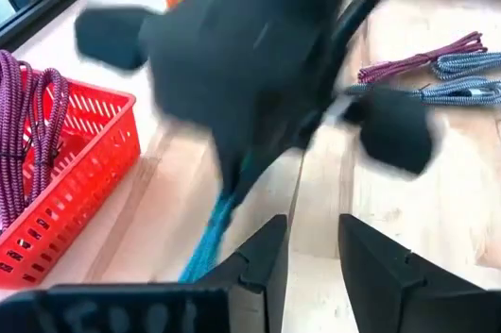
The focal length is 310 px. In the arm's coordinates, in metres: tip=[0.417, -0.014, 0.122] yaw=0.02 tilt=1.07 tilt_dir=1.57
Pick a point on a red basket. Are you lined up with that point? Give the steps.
Red basket: at (99, 152)
Going straight down, the gripper lands at: (297, 317)
Gap right in the image ~ -0.137 m
Gap up in the image ~ 0.091 m
Image right, in the arm's axes = (cos(yaw), sin(yaw)) = (cos(0.02), sin(0.02)) = (1.000, 0.020)
Image up, in the arm's axes = (-sin(yaw), cos(yaw)) = (-0.020, 1.000)
Move = gap right * image right + gap up * image up = -0.137 * (1.000, 0.020) + 0.091 * (-0.020, 1.000) = (-0.139, 0.088) m
Target = tip + move = (0.417, -0.014) + (-0.139, 0.088) = (0.278, 0.074) m
Length of the move = sqrt((-0.139)**2 + 0.088**2) = 0.165 m
Lined up (within 0.02 m)? 0.165 >= 0.02, so no
